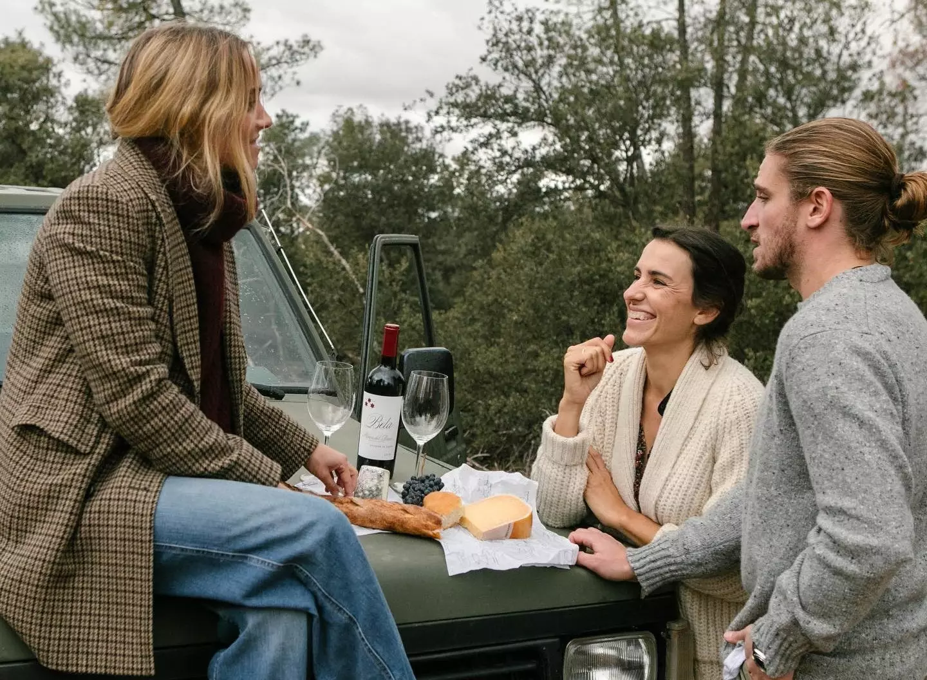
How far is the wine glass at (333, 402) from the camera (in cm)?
273.8
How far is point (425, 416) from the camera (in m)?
2.770
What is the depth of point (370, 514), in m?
2.370
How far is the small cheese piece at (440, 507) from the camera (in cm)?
251.0
